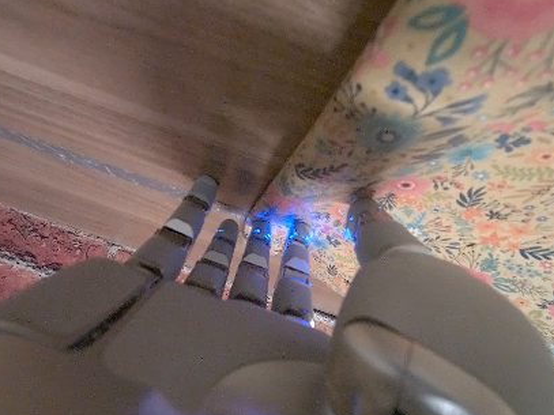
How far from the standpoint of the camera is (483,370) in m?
0.04

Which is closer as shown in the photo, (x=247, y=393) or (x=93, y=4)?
(x=247, y=393)

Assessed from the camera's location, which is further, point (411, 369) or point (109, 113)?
point (109, 113)

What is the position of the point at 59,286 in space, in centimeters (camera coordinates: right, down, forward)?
(-4.5, 1.5, 6.1)

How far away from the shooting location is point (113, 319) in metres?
0.06

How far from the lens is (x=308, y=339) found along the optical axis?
2.59 inches

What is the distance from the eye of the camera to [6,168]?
17.3 centimetres

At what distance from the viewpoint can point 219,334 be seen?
0.06 metres

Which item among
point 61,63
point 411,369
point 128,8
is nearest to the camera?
point 411,369

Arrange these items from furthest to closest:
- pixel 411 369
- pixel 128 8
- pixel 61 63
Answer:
pixel 61 63 > pixel 128 8 > pixel 411 369

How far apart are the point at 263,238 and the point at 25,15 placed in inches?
3.96

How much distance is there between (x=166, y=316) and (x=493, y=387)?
0.06 metres

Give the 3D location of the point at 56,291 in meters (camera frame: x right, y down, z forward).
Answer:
(-0.045, 0.016, 0.060)

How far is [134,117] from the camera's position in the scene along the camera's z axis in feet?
0.34

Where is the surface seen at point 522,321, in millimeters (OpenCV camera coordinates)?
(42, 18, 51)

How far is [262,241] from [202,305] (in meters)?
0.07

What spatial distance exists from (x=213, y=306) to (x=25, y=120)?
0.12 metres

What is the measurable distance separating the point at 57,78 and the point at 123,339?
8.4cm

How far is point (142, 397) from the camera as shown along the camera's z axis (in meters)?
0.05

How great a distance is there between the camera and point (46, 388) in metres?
0.05

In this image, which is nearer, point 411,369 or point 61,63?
point 411,369

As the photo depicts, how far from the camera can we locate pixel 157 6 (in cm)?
6.9
